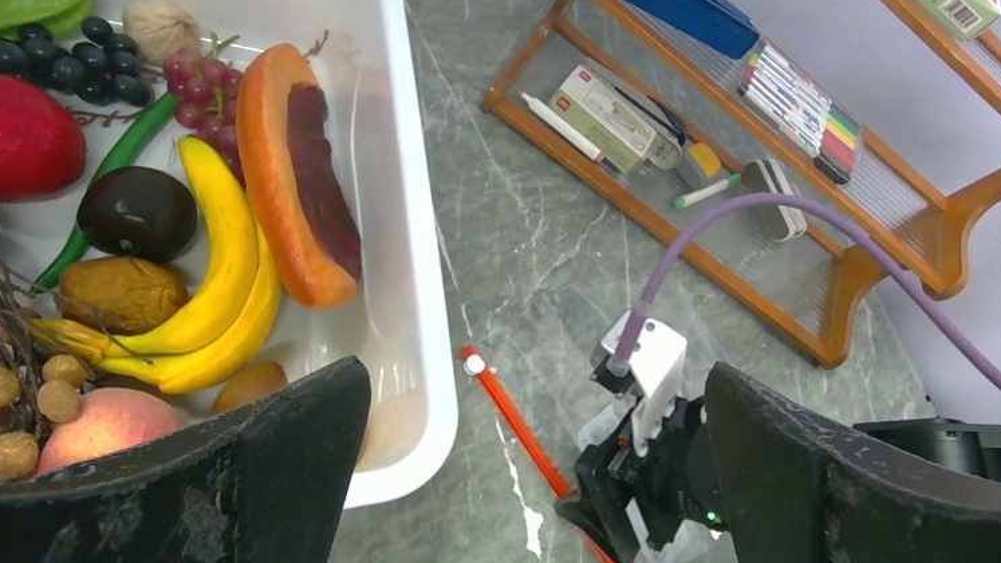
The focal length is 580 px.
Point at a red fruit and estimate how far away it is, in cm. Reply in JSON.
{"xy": [24, 134], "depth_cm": 33.5}
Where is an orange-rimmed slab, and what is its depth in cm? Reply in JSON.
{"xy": [292, 174], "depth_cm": 38.9}
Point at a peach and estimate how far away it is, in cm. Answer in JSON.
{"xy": [105, 422], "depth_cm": 29.7}
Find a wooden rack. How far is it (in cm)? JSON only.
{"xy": [936, 262], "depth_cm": 59.9}
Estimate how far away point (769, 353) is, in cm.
65.7
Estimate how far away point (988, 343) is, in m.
0.74
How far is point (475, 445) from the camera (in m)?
0.46
